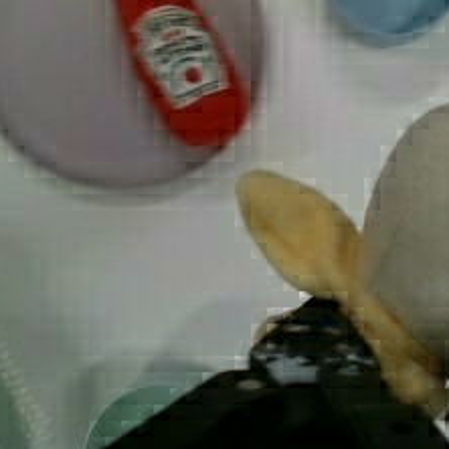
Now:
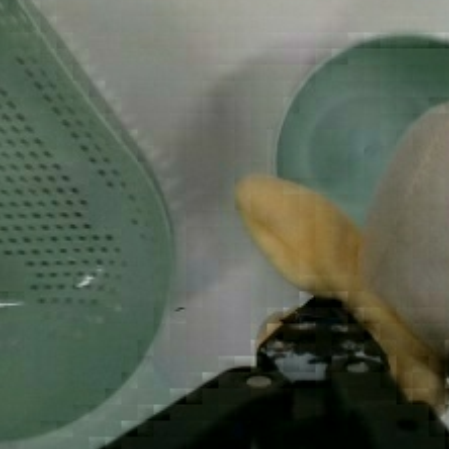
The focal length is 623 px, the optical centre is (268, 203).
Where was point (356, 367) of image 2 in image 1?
on the gripper
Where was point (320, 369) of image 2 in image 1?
on the gripper
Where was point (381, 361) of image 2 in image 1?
on the gripper
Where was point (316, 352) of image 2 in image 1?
on the gripper
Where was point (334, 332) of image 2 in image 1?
on the gripper
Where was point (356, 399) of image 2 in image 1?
on the gripper
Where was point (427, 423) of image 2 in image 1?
on the gripper
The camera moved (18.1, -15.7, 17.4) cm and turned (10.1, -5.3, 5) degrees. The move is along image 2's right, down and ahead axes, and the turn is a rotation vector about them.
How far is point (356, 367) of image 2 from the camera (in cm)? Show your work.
In image 1: it moves with the camera, so can't triangulate
Depth by eye ≈ 11.5 cm
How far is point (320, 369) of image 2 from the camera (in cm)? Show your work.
In image 1: it moves with the camera, so can't triangulate
Depth by eye ≈ 11.6 cm
